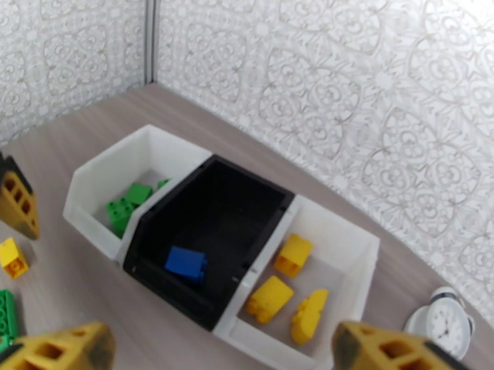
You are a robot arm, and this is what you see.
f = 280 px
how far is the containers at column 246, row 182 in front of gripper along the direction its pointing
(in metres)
0.267m.

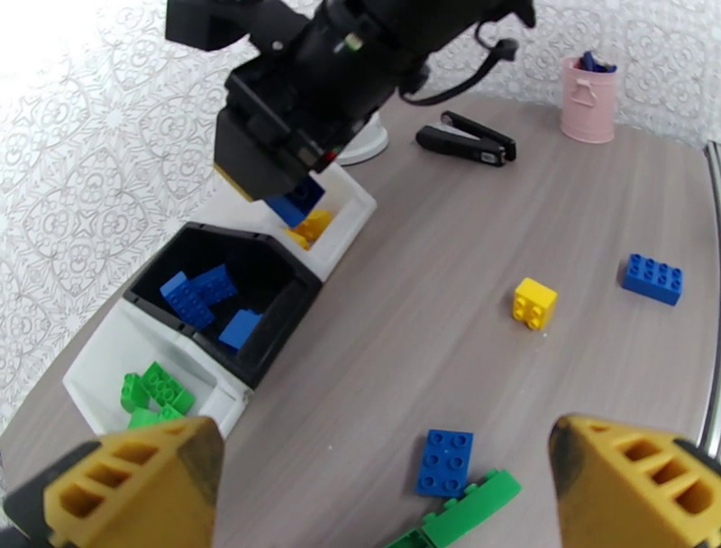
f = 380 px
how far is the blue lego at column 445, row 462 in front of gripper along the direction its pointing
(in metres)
0.076m.

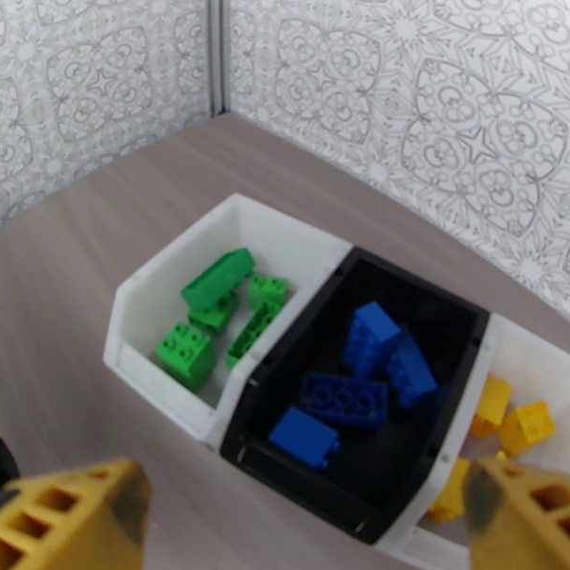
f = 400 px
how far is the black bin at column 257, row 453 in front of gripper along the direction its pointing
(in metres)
0.103m.

